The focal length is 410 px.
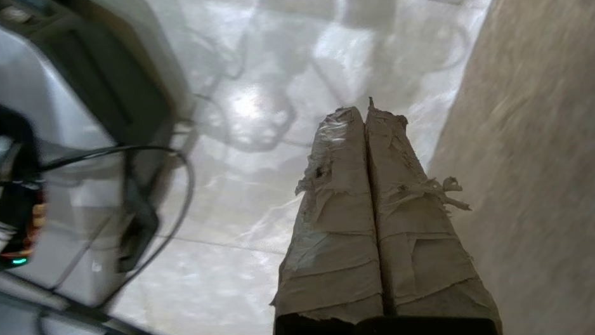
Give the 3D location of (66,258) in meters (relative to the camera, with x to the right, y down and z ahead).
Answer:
(-0.282, 0.111, 0.529)

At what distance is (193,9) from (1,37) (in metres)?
0.268

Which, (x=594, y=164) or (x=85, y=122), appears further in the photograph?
(x=85, y=122)

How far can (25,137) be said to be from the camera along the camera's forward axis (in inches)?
18.15

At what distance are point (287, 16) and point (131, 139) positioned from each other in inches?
10.78

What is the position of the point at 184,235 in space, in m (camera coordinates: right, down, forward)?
(-0.235, 0.142, 0.890)

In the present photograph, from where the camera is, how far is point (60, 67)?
0.410 m

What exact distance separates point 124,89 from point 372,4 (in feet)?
1.120

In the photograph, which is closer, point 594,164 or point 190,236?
point 594,164

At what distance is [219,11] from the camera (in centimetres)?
59.7

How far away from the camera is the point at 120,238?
0.550 m

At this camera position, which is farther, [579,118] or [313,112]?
[313,112]

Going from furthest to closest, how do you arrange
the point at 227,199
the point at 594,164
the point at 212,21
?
the point at 227,199, the point at 212,21, the point at 594,164

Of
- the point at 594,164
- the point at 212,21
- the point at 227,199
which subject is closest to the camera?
the point at 594,164

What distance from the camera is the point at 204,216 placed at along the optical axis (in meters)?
0.856

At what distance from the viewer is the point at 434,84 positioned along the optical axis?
0.614m

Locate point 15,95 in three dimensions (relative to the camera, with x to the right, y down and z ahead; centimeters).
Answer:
(-28.2, -7.3, 42.8)

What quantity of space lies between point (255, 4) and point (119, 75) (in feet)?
0.703

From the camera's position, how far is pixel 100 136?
45.5 centimetres

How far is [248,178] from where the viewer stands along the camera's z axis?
78.5cm

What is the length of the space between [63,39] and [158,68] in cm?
25.3

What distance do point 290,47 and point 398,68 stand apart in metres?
0.168

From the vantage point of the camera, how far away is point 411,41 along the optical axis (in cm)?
57.7
